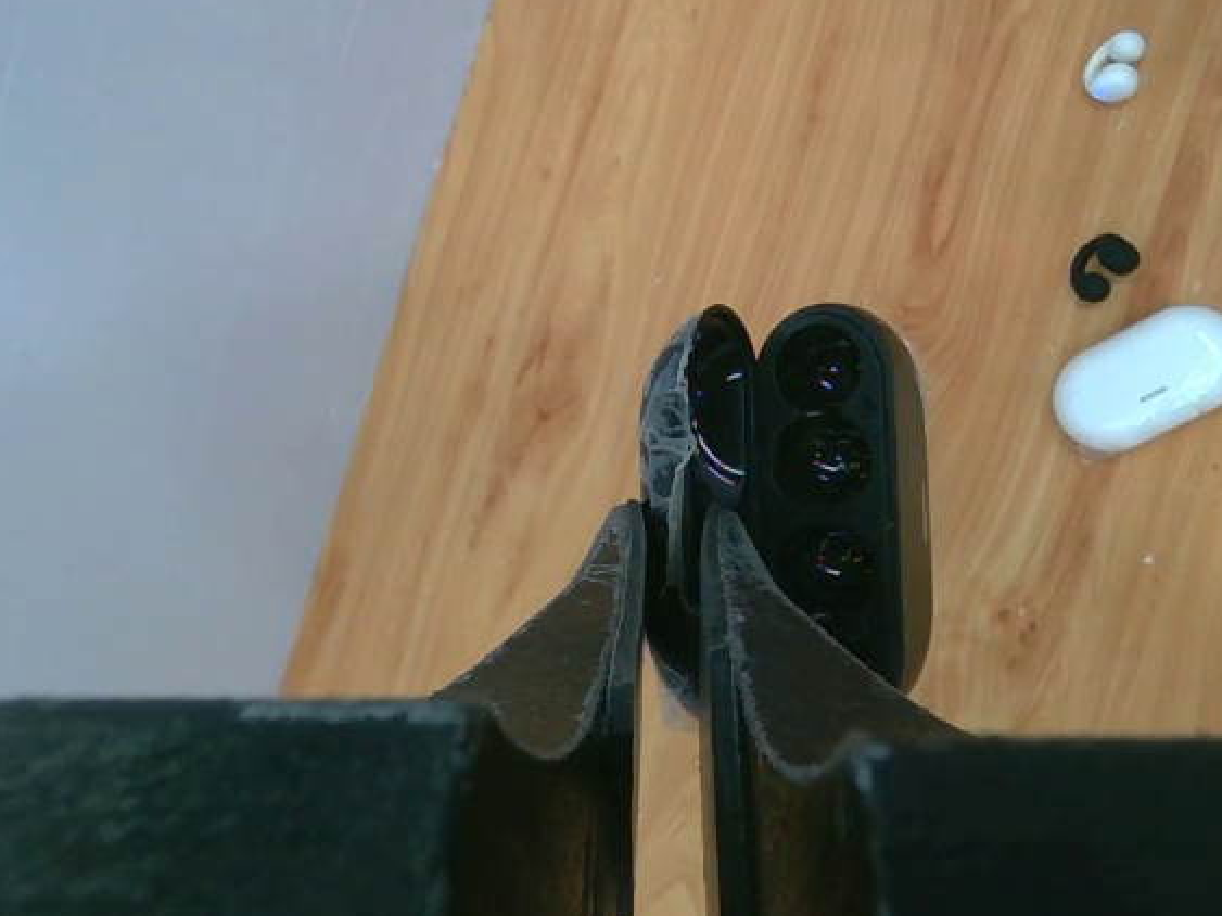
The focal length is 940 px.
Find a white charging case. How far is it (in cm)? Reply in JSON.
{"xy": [1164, 374], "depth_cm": 33.2}
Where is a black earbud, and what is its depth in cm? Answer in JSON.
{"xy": [1118, 257], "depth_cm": 36.1}
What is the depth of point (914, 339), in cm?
41.2
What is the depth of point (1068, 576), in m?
0.36
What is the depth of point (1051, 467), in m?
0.37
